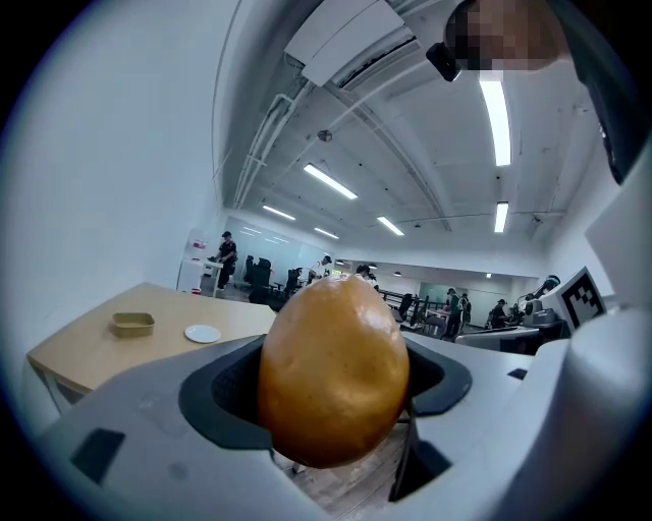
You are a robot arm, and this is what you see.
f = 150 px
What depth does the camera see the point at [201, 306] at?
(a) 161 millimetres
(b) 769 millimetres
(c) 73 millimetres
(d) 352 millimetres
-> (b)
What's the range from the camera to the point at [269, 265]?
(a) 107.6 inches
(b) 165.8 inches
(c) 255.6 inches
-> (a)
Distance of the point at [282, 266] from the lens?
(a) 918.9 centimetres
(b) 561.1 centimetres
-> (b)
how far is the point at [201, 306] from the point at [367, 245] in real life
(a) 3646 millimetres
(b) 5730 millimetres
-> (b)
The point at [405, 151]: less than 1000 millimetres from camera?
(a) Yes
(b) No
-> (b)
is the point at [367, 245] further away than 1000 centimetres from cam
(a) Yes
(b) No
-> (b)
